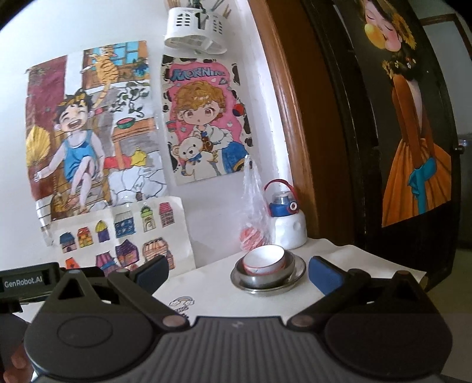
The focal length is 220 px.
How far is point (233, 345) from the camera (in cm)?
4.5
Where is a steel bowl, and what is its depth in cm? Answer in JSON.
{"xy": [273, 280], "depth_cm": 39.4}
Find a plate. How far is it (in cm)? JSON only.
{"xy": [300, 266], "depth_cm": 43.6}
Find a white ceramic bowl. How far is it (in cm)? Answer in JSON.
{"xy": [266, 259], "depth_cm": 42.7}
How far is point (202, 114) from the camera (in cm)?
57.5
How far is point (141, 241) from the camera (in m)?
0.52
